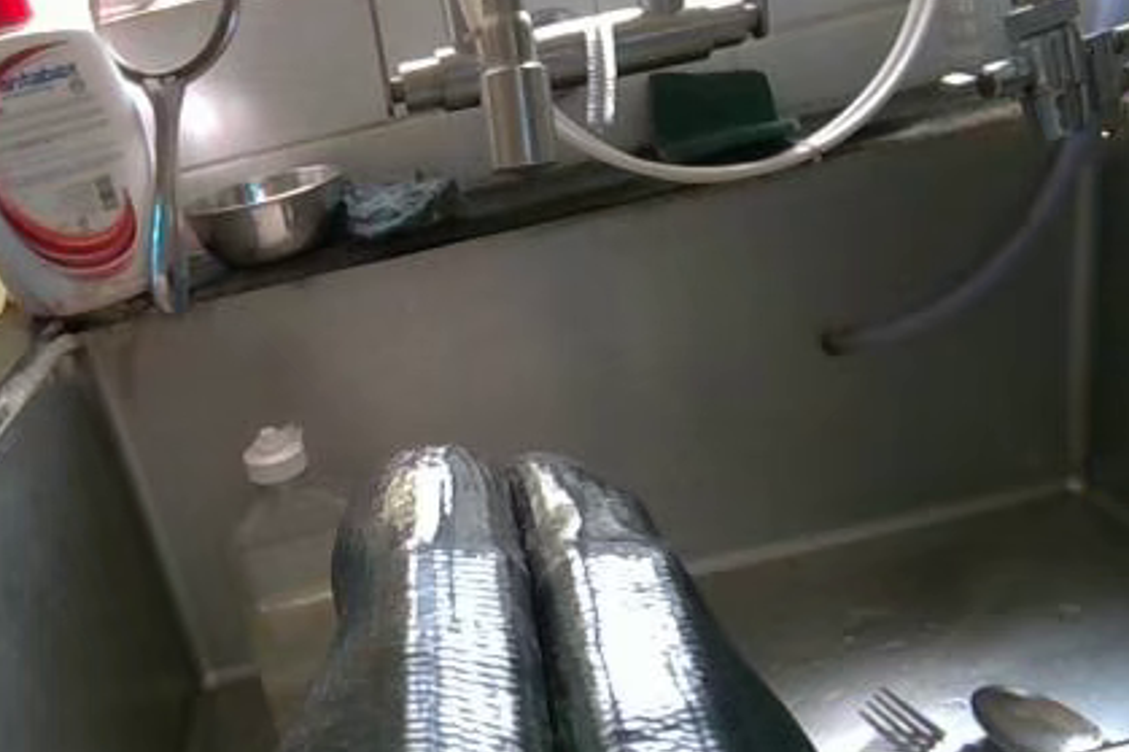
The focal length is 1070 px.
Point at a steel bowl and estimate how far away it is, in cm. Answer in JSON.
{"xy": [265, 219], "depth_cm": 53.3}
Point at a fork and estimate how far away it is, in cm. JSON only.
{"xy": [893, 718], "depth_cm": 49.7}
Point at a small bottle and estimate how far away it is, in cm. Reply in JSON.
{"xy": [284, 543], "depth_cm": 51.7}
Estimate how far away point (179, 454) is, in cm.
57.5
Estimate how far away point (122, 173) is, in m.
0.53
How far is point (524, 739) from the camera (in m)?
0.06
